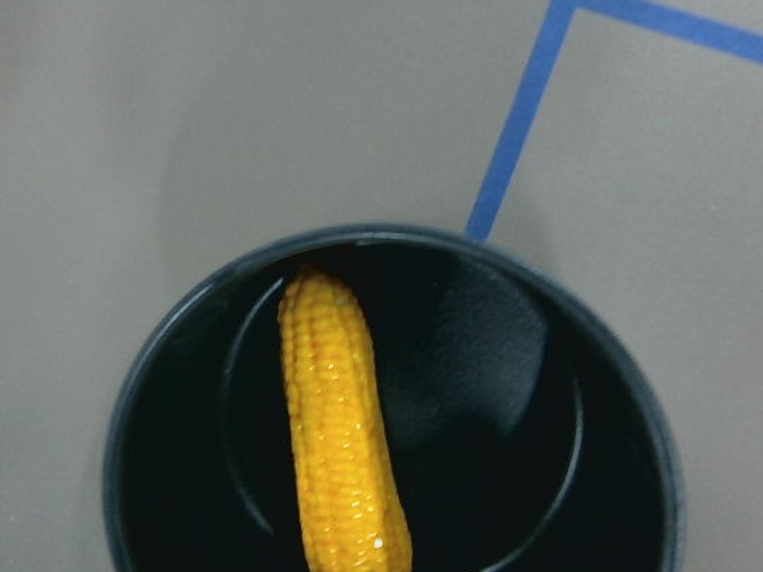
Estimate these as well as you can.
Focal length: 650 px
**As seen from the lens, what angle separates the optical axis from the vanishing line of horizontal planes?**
80 deg

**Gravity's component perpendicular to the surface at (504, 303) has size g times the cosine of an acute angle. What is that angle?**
1 deg

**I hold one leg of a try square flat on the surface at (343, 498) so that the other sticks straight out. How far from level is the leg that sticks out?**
79 deg

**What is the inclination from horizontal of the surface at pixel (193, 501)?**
85 deg

